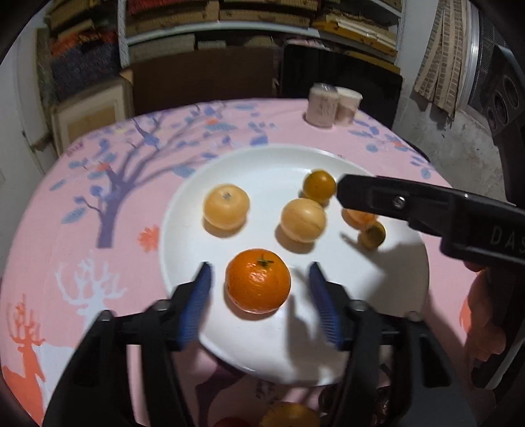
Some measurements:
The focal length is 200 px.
In image terms, the vertical direction the white oval plate at (285, 347) must move to reach the pale fruit at (303, 218) is up.
the location of the white oval plate at (285, 347) relative to the tomato at (226, 205), in camera left/right, up/down, forward/back: 1.8 inches to the right, 4.1 inches down and 2.0 inches back
